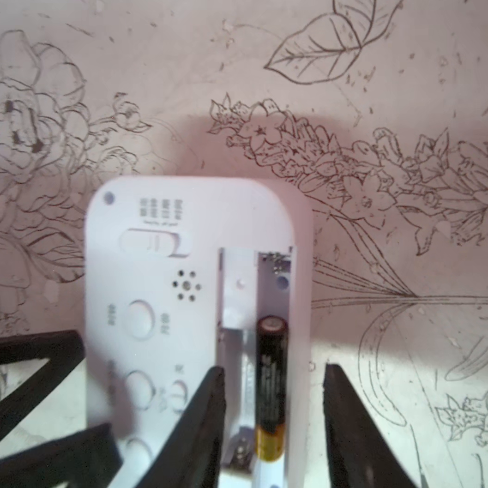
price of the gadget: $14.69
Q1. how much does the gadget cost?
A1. it's $14.69

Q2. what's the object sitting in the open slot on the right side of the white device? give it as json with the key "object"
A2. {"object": "battery"}

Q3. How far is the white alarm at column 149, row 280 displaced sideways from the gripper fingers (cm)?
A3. Left 4.2 centimetres

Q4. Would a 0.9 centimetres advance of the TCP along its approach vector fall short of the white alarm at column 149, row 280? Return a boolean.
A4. True

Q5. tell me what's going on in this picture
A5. a white electronic device, probably an alarm clock, is lying face down on a surface printed with flowers and leaves. its compartment is open with one black and gold battery inside. dark gripper fingers reach in from the left and bottom of the view.

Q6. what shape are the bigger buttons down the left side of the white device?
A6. they're round.

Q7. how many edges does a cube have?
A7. a cube has 12 edges.

